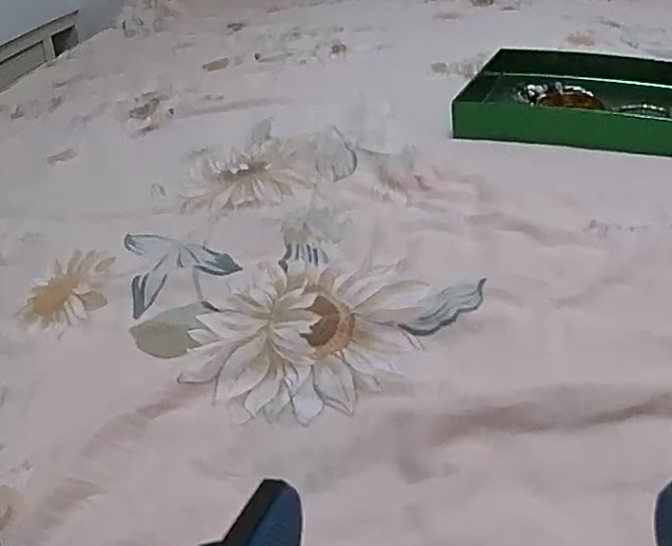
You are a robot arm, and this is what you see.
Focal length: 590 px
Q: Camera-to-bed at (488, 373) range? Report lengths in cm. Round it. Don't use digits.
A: Twenty-six centimetres.
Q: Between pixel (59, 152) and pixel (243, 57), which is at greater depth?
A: Pixel (243, 57).
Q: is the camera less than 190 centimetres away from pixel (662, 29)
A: Yes.
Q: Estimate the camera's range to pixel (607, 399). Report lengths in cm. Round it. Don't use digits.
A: Twenty-three centimetres.
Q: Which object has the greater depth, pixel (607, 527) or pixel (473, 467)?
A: Pixel (473, 467).
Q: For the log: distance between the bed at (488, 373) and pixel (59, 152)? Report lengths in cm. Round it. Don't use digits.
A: Sixty-five centimetres.
